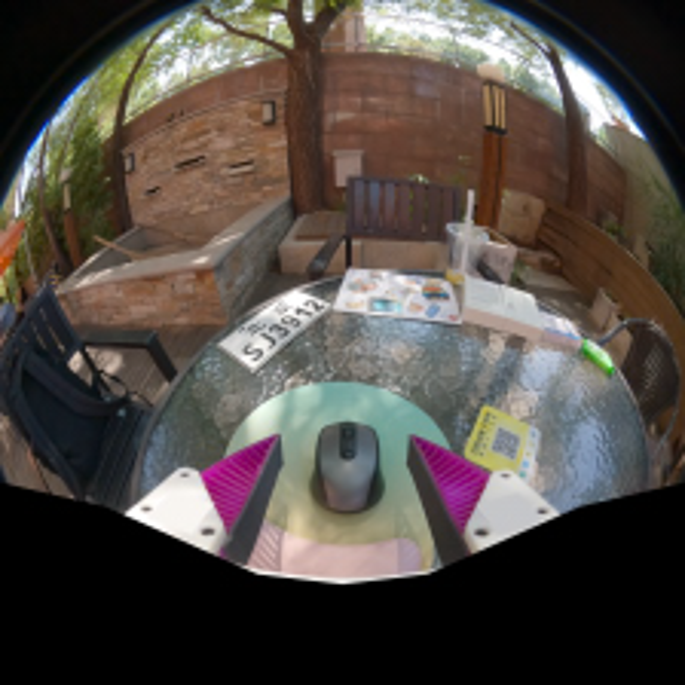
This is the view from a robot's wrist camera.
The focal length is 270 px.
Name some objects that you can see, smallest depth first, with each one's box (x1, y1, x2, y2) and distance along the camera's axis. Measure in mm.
gray computer mouse: [315, 422, 382, 514], 208 mm
yellow QR code card: [465, 407, 541, 480], 249 mm
green mouse pad: [226, 382, 450, 569], 282 mm
white license plate: [217, 294, 330, 370], 395 mm
white box: [462, 275, 544, 342], 399 mm
plastic cup: [446, 223, 489, 284], 443 mm
colorful sticker sheet: [333, 269, 462, 324], 475 mm
brown wooden bench: [306, 177, 462, 281], 1012 mm

